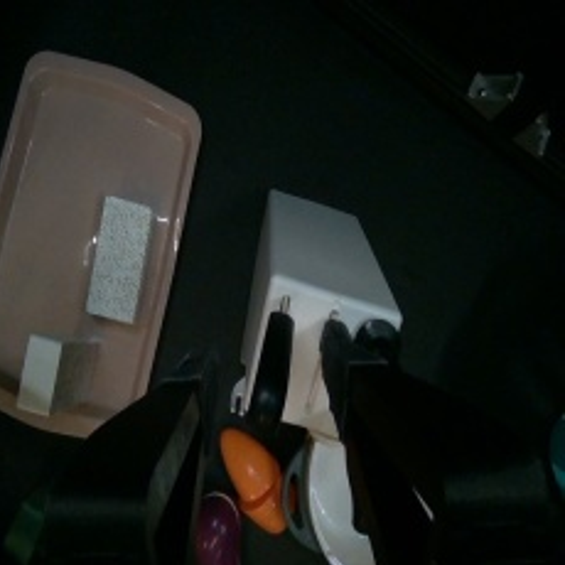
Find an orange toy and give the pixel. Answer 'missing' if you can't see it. x=244, y=463
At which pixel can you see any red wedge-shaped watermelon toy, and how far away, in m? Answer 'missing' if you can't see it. missing
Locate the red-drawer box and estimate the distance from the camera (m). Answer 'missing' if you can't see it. missing
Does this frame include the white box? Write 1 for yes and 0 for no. 1
